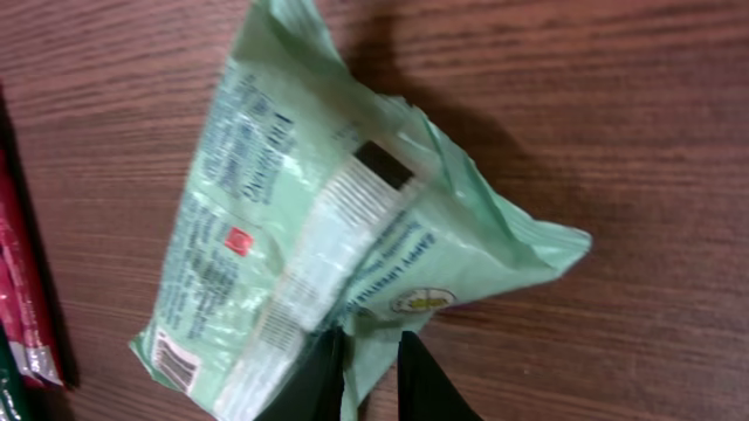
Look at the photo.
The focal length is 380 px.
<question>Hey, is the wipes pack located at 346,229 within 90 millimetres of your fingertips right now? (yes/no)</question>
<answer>yes</answer>
